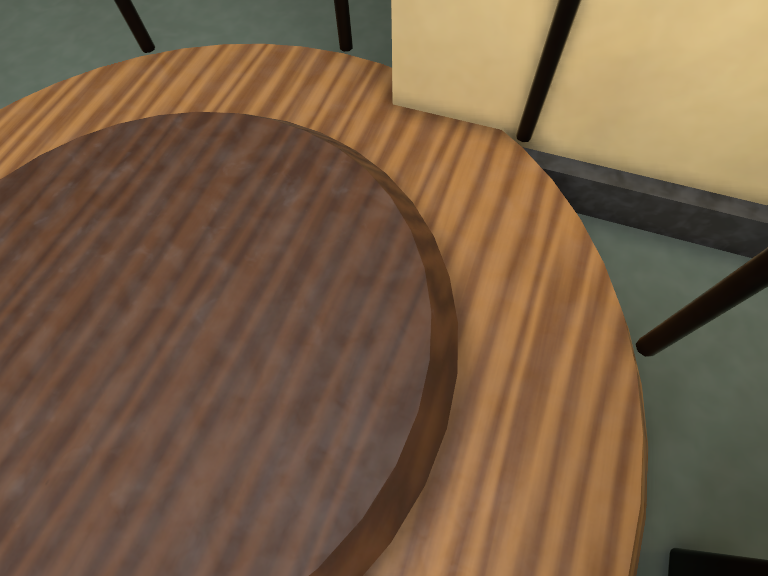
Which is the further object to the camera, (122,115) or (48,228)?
(122,115)

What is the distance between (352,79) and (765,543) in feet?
3.448

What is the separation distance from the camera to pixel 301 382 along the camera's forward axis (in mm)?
570

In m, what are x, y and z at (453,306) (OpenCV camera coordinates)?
(0.099, 0.026, 0.650)

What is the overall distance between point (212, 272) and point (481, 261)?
41.2 centimetres

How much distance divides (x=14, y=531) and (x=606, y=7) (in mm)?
973

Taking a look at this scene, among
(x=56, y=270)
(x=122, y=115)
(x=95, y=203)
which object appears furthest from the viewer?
(x=122, y=115)

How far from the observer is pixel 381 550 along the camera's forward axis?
1.706ft

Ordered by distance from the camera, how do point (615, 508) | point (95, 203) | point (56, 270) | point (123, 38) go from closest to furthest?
1. point (615, 508)
2. point (56, 270)
3. point (95, 203)
4. point (123, 38)

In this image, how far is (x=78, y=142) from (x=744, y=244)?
1195 millimetres

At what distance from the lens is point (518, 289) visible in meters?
0.717

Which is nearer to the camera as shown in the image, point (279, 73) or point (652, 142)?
point (652, 142)

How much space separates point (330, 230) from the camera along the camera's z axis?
66.8 cm

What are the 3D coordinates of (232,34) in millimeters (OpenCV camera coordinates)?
(-401, -672, 1209)

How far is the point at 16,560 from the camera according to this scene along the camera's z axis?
492 millimetres

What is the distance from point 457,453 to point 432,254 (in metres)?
0.280

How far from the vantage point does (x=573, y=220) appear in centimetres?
77.1

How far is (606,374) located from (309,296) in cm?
43.7

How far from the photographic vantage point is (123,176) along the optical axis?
2.371ft

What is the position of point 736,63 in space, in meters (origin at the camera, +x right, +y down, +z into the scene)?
(0.485, -0.309, 0.628)

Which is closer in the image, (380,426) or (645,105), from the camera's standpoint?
(380,426)

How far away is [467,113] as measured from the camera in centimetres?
85.8

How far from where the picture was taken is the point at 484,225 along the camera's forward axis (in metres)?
0.771
